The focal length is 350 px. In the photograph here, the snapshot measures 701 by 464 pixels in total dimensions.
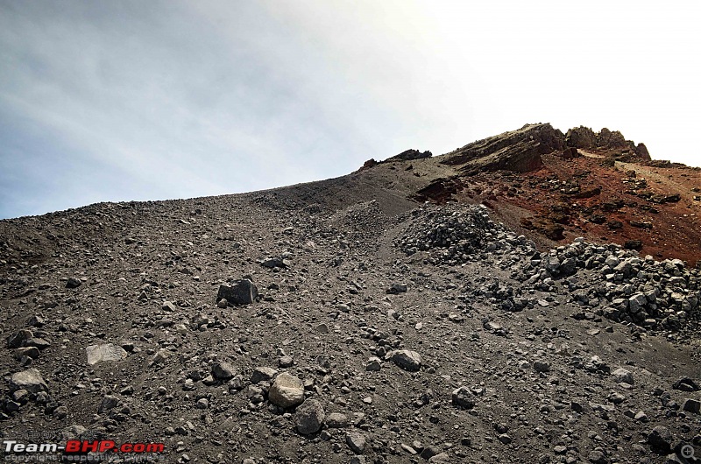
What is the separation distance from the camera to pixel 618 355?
9.39m

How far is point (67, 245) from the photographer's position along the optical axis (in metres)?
14.1

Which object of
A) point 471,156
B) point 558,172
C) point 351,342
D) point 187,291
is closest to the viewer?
point 351,342

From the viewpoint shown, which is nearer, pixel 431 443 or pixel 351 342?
pixel 431 443

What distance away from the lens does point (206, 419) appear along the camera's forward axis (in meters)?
6.20

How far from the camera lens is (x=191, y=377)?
7242 mm

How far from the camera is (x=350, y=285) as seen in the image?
46.1ft

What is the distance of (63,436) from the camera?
5680 millimetres

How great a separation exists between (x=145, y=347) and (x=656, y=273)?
52.2ft

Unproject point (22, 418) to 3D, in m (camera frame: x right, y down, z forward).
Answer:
(-5.65, 3.21, 6.03)

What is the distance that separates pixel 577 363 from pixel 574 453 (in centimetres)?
336

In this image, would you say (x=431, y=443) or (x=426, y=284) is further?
(x=426, y=284)

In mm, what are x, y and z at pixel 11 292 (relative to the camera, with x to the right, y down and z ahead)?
(-10332, 1858, 10672)

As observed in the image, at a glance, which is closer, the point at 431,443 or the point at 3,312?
the point at 431,443

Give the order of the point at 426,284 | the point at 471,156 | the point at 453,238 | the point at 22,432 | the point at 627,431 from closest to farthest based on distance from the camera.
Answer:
the point at 22,432 → the point at 627,431 → the point at 426,284 → the point at 453,238 → the point at 471,156

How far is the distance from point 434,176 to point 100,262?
86.8 feet

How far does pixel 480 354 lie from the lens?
9656 mm

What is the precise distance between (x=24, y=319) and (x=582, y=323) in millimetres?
15831

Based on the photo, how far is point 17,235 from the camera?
44.8 feet

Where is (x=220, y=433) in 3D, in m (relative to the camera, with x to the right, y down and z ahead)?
(-2.21, 3.44, 5.95)

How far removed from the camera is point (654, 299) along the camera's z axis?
11062 mm

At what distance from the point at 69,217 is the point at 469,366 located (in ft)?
59.0

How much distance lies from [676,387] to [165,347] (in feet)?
39.1
